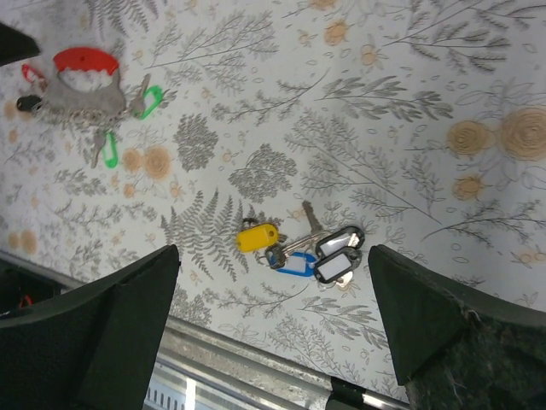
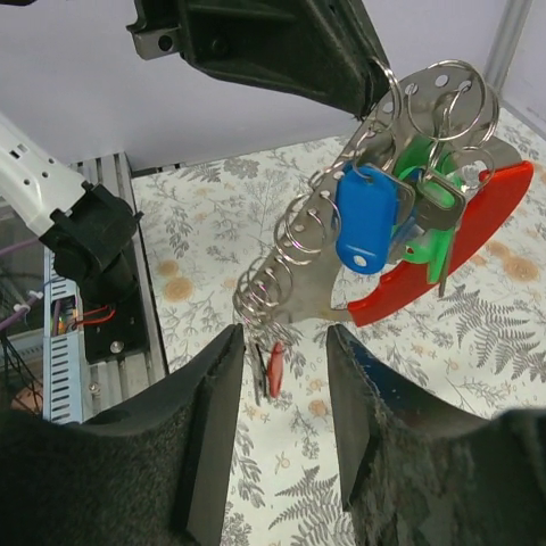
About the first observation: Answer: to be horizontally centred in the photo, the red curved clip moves right.
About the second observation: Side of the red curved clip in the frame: right.
